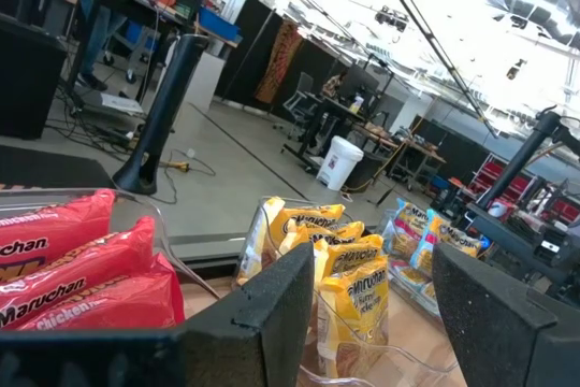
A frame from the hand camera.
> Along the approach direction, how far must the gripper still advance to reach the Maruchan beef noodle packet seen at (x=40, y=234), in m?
about 0.07 metres
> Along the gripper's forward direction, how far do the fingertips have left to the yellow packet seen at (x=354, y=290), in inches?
about 7 inches
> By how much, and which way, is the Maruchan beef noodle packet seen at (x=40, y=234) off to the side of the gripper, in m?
left 0.17 metres
